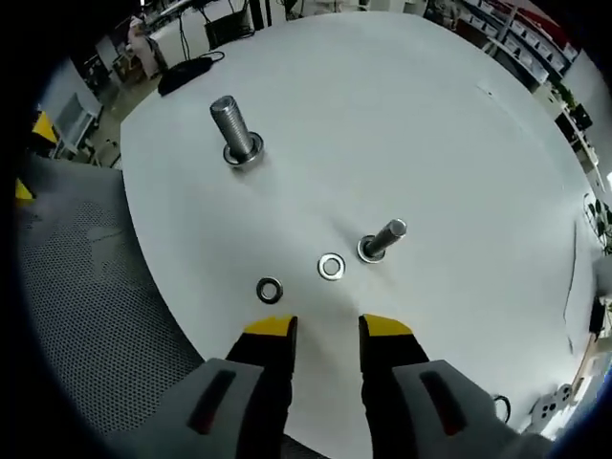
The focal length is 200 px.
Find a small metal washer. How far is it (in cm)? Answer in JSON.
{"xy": [335, 257], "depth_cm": 14.2}
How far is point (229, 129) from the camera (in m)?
0.121
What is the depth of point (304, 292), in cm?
13.6
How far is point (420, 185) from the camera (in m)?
0.160
